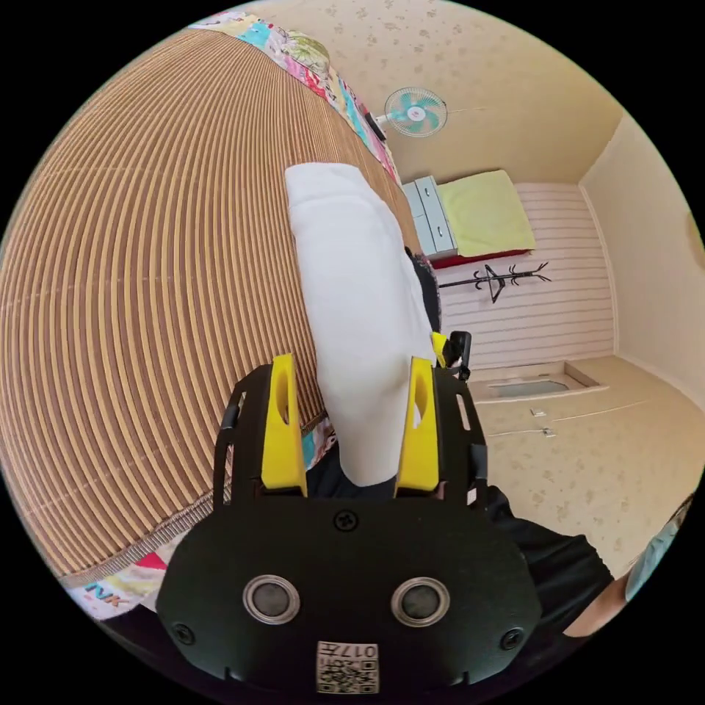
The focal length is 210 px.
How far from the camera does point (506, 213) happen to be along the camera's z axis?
58.57 inches

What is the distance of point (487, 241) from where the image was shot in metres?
1.678

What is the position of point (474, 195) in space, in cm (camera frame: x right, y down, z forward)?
(126.9, -174.5, 155.4)

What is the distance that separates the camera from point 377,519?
0.046m

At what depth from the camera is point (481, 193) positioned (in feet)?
4.975

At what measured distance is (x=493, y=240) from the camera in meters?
1.651

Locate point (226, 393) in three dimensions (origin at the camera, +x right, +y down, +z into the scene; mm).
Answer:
(-89, 23, 126)

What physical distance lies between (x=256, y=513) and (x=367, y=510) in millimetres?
31

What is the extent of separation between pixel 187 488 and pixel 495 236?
2.580 meters

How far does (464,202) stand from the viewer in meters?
1.621

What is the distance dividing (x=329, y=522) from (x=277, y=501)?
0.052ft

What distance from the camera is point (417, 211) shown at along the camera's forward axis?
1.739 metres

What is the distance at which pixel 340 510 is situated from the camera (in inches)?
1.89

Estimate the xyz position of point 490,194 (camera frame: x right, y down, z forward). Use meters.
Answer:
(1.435, -1.764, 1.481)

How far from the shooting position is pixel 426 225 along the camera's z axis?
5.755 feet
